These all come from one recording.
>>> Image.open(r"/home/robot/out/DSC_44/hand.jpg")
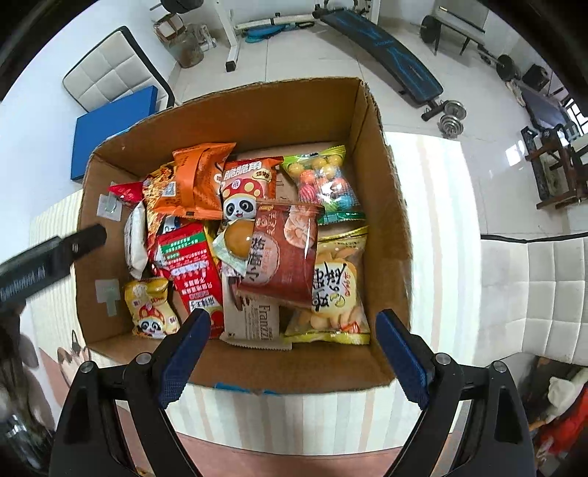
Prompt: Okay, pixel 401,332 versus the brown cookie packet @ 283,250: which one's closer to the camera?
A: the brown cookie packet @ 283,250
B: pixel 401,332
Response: B

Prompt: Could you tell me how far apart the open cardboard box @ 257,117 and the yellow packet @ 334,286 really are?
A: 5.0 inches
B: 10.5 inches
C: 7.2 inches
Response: C

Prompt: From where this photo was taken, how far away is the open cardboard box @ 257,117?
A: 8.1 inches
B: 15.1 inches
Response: A

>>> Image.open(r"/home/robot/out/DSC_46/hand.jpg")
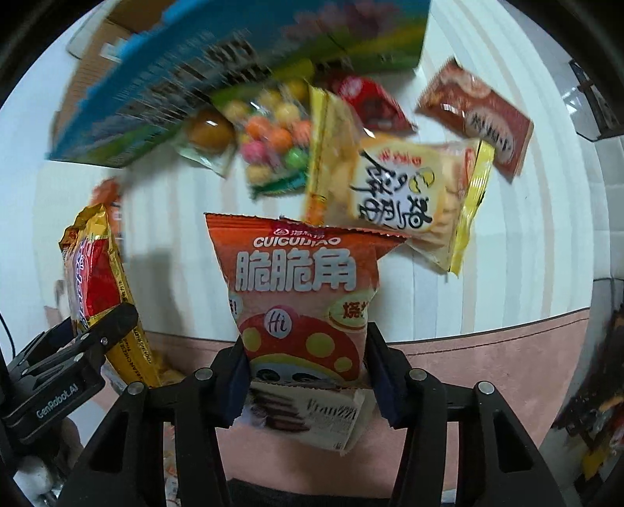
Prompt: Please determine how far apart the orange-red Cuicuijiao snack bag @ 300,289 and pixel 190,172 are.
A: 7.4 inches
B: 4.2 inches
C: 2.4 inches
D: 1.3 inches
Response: A

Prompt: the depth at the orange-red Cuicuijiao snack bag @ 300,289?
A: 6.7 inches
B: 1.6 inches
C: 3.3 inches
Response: C

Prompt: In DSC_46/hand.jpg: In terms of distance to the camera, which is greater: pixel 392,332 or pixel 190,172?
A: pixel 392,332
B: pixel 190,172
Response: B

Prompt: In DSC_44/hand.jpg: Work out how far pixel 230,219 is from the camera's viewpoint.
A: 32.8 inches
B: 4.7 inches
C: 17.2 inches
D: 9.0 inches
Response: D

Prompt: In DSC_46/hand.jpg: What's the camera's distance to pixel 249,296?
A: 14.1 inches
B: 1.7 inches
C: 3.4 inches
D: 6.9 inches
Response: C

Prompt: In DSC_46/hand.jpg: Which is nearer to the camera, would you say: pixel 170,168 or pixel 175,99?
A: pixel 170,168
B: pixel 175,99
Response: B

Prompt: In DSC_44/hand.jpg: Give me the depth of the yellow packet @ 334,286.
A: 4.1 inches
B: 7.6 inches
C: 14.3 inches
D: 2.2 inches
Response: B

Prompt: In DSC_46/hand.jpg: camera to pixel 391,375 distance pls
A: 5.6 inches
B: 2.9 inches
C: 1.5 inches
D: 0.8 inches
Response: B

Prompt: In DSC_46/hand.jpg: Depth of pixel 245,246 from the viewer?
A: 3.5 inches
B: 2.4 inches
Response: A

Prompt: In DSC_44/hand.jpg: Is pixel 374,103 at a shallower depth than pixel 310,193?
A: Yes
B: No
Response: A

